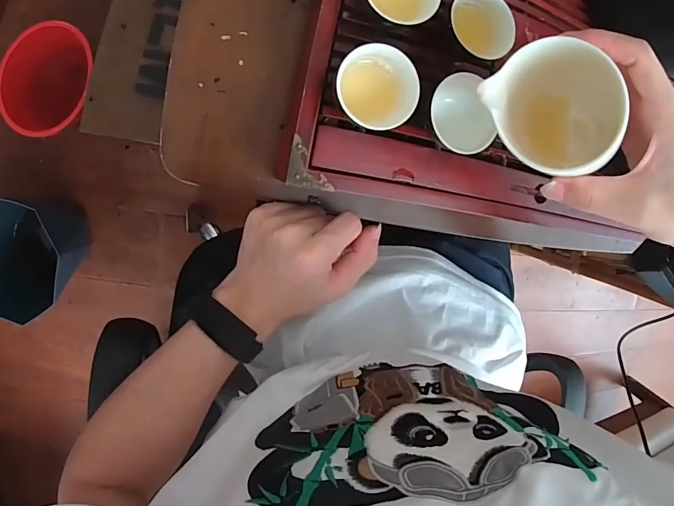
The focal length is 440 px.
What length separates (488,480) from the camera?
20.0 cm

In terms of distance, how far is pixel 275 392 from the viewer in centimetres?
33.1

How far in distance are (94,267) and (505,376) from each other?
898mm

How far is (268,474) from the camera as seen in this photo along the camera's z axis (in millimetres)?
227

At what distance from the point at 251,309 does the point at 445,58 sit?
0.237 metres

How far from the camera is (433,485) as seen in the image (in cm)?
20.2

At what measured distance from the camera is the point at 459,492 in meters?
0.196

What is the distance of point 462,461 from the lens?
0.216 meters

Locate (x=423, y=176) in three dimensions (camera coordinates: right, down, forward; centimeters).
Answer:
(6.4, -5.6, 31.4)

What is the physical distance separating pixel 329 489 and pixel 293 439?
6.3cm

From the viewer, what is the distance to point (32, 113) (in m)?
0.704

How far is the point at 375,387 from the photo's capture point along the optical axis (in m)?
0.303

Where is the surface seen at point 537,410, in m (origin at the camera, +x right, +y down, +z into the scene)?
(0.153, 0.124, 0.299)

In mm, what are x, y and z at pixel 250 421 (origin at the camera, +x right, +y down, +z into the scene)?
(-64, 124, 301)

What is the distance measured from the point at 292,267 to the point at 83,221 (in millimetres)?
832

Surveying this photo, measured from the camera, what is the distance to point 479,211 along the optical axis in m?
0.340
